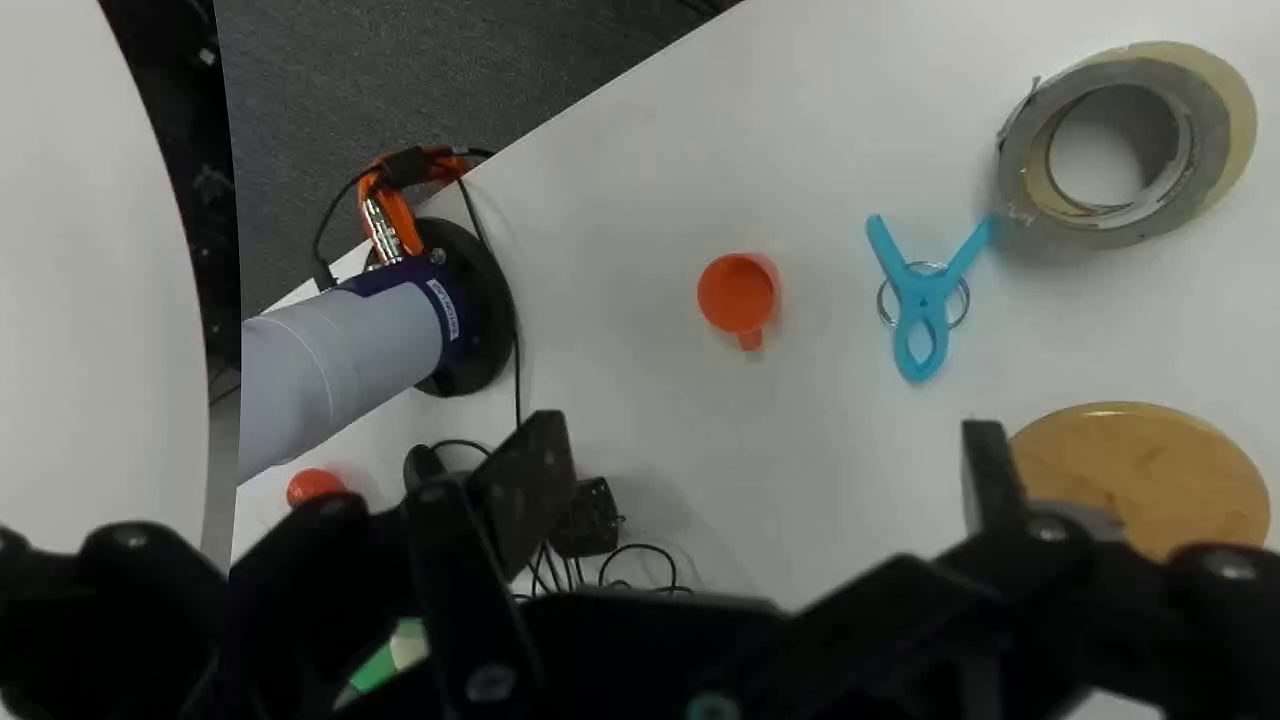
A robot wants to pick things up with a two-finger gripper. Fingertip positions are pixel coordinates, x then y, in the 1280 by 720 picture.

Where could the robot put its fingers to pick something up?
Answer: [[683, 283], [784, 310]]

